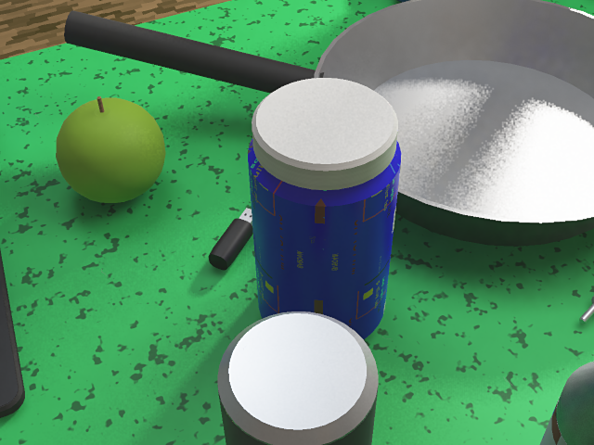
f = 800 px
[request] Quick one: the plug located at [232, 241] or the pan located at [452, 100], which is farther out from the camera?
[reply] The pan.
[request] How much further away from here is the point at [405, 242] than the jar located at [324, 200]? Use centimeters.
[reply] Roughly 13.9 cm.
[request] Distance from the point at [70, 260] to the plug located at [232, 241]? Use centimeters.
[reply] Roughly 9.8 cm.
[request] what depth is the point at [198, 168] at
Use centimeters.
[reply] Roughly 53.1 cm.
[request] which of the point at [70, 260] and the point at [302, 87] does the camera see from farther away
[reply] The point at [70, 260].
[request] Let me know the depth of the point at [491, 42]. Use centimeters.
[reply] Roughly 60.3 cm.
[request] Estimate the camera's range to the point at [359, 40]. Use centimeters.
[reply] Roughly 57.0 cm.
